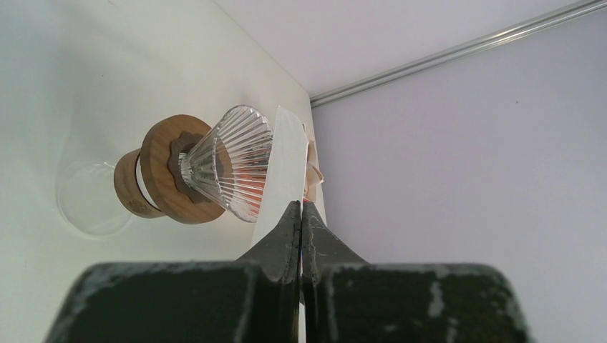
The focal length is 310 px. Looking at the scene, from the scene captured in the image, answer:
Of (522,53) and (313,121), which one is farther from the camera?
(313,121)

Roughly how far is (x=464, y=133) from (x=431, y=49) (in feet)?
0.847

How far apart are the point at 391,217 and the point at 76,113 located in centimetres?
76.4

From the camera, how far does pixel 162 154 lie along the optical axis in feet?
0.798

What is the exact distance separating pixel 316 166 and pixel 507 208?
20.62 inches

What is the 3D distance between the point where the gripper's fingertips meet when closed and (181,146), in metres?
0.159

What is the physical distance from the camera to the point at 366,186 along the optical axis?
929 mm

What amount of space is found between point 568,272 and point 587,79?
1.520ft

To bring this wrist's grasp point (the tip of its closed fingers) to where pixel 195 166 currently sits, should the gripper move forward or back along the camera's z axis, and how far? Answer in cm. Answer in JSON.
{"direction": "forward", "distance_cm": 9.2}

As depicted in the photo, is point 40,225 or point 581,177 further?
point 581,177

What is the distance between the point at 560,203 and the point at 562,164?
93 mm

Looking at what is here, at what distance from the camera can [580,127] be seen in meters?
0.727

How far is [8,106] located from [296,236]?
333 millimetres

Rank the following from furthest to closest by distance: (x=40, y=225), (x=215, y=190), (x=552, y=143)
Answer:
(x=552, y=143)
(x=40, y=225)
(x=215, y=190)

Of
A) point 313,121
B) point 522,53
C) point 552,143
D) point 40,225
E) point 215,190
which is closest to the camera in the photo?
point 215,190

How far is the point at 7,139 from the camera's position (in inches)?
10.75

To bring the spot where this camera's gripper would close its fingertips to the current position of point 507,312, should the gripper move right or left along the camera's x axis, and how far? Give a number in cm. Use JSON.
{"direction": "right", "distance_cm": 2.2}

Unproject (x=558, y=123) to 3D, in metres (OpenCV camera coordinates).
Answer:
(0.622, -0.122, 0.747)

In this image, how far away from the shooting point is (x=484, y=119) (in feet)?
2.698

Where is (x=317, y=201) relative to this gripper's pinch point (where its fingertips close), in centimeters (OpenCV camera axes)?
(3.6, 6.5, 72.7)

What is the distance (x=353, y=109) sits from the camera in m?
0.998

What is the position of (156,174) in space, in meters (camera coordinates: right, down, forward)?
(-0.114, 0.001, 0.235)

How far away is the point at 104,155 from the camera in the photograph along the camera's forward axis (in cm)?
34.9

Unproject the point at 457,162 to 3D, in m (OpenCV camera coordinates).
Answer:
(0.414, -0.028, 0.831)

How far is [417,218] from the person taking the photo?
0.849 meters

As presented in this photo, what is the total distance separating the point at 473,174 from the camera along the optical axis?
808mm

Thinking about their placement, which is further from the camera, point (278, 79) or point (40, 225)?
point (278, 79)
